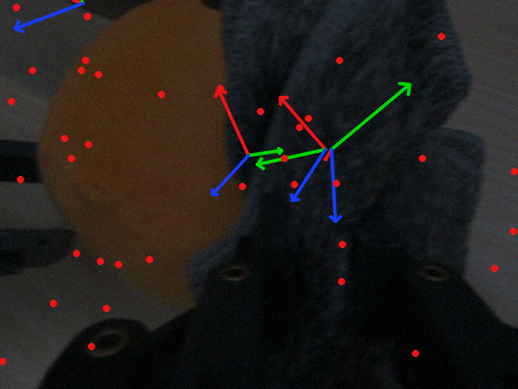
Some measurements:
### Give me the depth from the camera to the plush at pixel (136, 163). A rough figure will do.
0.13m

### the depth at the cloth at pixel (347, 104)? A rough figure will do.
0.07m

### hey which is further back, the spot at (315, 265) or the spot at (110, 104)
The spot at (110, 104)

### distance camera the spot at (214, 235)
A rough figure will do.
0.11m

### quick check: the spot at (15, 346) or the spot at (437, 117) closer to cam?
The spot at (437, 117)

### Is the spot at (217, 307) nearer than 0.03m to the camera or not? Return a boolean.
False

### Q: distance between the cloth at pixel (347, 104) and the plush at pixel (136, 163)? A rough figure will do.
0.08m

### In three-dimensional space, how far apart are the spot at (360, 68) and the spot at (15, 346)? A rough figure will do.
0.22m

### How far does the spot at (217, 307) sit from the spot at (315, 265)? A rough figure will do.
0.03m

